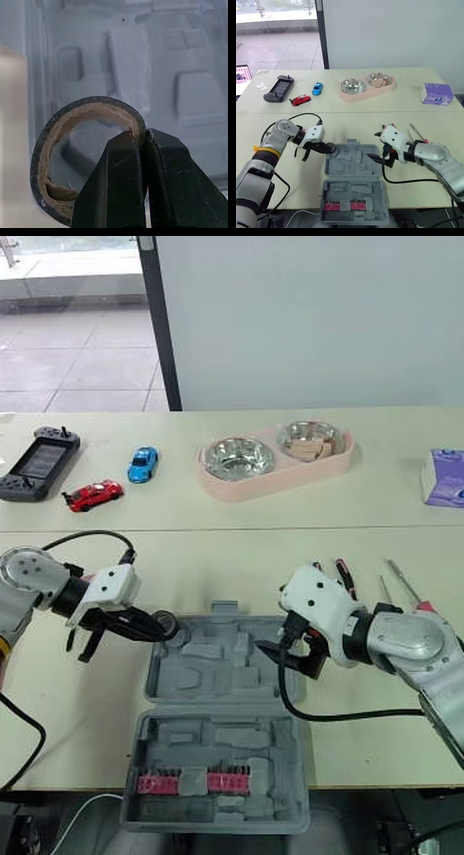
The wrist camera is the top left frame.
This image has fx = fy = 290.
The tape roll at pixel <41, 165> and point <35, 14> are 99 mm apart.
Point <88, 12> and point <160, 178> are 127 mm apart.
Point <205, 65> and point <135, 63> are 40 mm apart.
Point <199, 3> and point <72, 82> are 95 mm apart.
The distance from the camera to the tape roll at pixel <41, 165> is 86 mm.
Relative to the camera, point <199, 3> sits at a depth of 176 mm.
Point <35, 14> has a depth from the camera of 154 mm.
